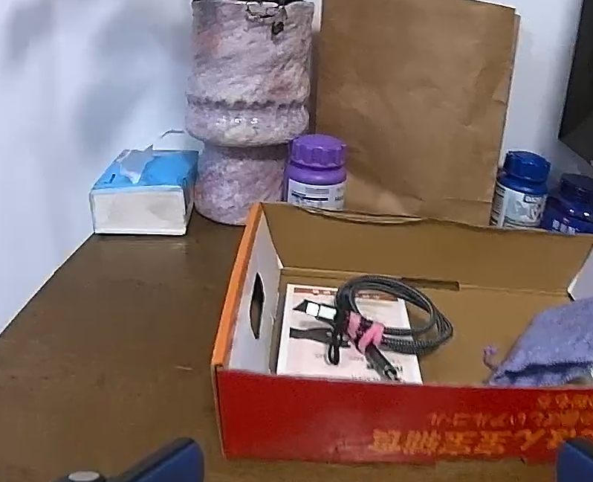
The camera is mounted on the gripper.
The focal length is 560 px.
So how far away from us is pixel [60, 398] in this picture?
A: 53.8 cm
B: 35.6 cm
B
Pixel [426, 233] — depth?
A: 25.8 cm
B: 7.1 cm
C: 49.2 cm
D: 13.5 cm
C
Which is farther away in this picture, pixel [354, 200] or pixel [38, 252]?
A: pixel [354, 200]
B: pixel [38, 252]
B
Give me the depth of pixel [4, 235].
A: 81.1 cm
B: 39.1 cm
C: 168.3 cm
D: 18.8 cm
A
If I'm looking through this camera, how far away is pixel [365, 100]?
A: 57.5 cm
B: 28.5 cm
A
